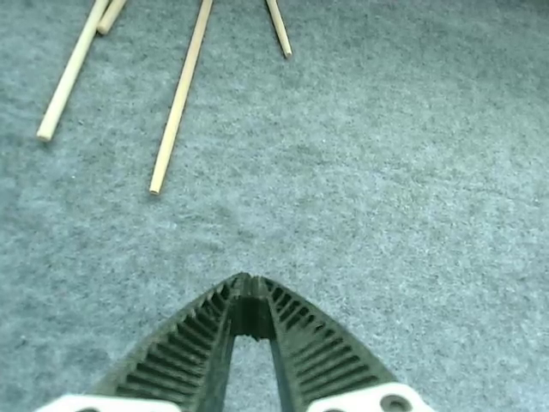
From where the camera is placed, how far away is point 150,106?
20.7 centimetres

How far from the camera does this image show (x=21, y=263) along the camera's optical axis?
0.162 metres

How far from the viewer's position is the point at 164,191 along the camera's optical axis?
190mm

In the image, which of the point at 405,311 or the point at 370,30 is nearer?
the point at 405,311

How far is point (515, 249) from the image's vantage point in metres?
0.226

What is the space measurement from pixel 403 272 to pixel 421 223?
0.106ft

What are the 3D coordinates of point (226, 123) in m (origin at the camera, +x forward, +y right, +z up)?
(0.214, -0.025, 0.044)

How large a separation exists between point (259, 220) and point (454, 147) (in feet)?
0.453

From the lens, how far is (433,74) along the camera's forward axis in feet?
0.893

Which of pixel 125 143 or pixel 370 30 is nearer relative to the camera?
pixel 125 143

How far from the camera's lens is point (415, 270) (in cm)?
20.5

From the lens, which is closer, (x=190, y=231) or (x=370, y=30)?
(x=190, y=231)

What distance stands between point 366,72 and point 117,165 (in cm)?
16.7

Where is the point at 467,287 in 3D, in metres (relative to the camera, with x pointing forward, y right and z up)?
(0.209, 0.105, -0.045)

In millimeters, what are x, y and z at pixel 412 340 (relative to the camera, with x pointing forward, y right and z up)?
(189, 68, -66)

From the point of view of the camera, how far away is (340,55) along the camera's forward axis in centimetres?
25.8

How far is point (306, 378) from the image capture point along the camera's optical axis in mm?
85

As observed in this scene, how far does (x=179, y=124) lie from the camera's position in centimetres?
20.6

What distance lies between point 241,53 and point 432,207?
0.478 ft

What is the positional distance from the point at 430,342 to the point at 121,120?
0.622ft

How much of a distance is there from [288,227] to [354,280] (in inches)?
1.65
